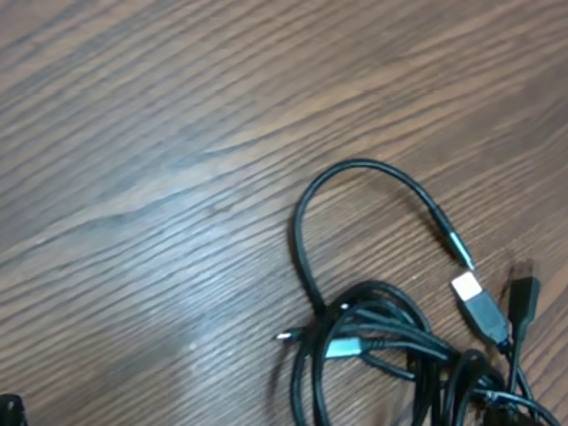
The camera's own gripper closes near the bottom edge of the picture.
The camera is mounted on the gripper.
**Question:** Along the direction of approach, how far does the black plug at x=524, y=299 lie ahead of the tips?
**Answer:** 15.3 cm

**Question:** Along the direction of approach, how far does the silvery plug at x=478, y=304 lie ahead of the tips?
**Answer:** 15.1 cm

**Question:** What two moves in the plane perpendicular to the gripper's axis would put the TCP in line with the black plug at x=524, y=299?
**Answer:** 14.8 cm right / 6.2 cm down

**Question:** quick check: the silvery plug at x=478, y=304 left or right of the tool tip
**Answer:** right

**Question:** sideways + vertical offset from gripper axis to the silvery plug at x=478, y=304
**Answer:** 12.1 cm right / 6.4 cm down

